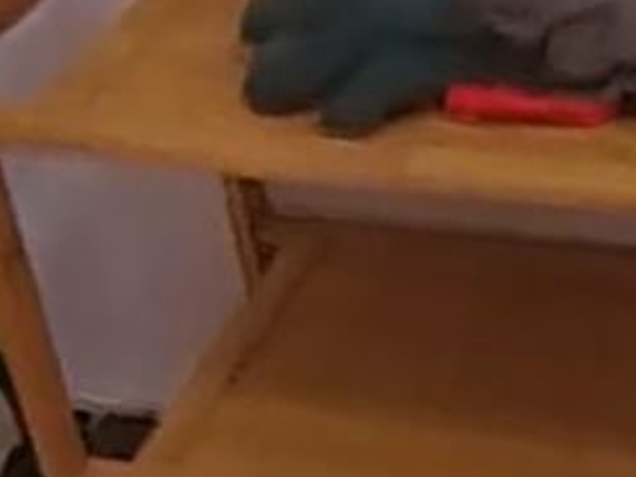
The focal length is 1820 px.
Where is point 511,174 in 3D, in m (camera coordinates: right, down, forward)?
(0.071, -0.024, 0.677)

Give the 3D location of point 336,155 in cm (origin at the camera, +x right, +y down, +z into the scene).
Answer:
(0.7, -3.1, 70.1)

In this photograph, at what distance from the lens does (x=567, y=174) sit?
2.185 feet

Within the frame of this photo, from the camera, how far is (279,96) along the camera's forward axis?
746 mm

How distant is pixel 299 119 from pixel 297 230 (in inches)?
9.86

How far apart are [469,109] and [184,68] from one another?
12.6cm

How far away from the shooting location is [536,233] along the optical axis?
948 millimetres

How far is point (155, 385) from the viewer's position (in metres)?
1.066

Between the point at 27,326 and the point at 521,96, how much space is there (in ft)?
0.813

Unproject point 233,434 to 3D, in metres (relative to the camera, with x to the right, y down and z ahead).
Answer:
(-0.039, 0.090, 0.844)

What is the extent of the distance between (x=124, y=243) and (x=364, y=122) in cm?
29.4

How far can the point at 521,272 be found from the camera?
0.935 m

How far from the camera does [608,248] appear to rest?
936mm

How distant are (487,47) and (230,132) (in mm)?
103

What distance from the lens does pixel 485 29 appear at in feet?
2.309

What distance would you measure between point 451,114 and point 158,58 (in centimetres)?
13.2

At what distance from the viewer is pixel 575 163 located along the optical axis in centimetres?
66.9

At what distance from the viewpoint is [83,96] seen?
74.2cm
